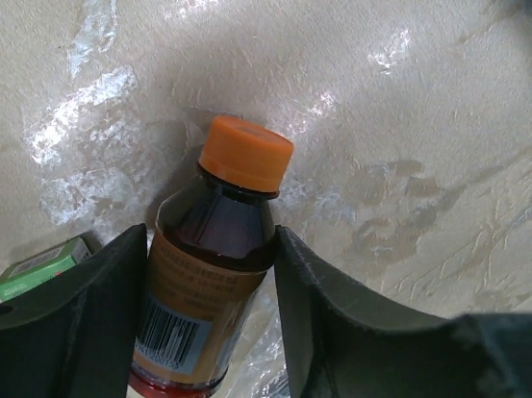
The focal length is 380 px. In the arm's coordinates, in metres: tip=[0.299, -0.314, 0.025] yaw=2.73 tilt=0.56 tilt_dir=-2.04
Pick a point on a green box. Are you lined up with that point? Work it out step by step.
Green box: at (22, 277)
Where the gripper would land: (209, 232)
Gap right in the picture ~ -0.071 m
Gap up in the picture ~ -0.015 m
Picture right, in the arm's axes = (cos(yaw), sin(yaw)) = (cos(2.73), sin(2.73)) = (-0.916, 0.400)
Picture up, in the arm's axes = (-sin(yaw), cos(yaw)) = (-0.400, -0.916)
Move = gap right * picture right + gap up * picture up = -0.071 * (-0.916, 0.400) + (-0.015) * (-0.400, -0.916) = (0.071, -0.015) m
New position = tip + move = (0.299, -0.314) + (0.071, -0.015) = (0.370, -0.329) m
Distance to move = sqrt(0.071**2 + (-0.015)**2) = 0.073 m
Lined up (within 0.02 m)? 0.073 >= 0.02, so no
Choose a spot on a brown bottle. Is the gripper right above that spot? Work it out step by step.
Brown bottle: at (215, 249)
Where the gripper would land: (209, 232)
Gap right in the picture ~ 0.002 m
Gap up in the picture ~ 0.008 m, after correcting for the viewing angle (in raw pixels, the point is below the landing spot)
Picture right, in the arm's axes = (cos(yaw), sin(yaw)) = (cos(2.73), sin(2.73)) = (-0.916, 0.400)
Picture up, in the arm's axes = (-sin(yaw), cos(yaw)) = (-0.400, -0.916)
Move = gap right * picture right + gap up * picture up = 0.002 * (-0.916, 0.400) + 0.008 * (-0.400, -0.916) = (-0.005, -0.007) m
New position = tip + move = (0.299, -0.314) + (-0.005, -0.007) = (0.294, -0.321) m
Distance to move = sqrt((-0.005)**2 + (-0.007)**2) = 0.009 m
Lined up (within 0.02 m)? 0.009 < 0.02, so yes
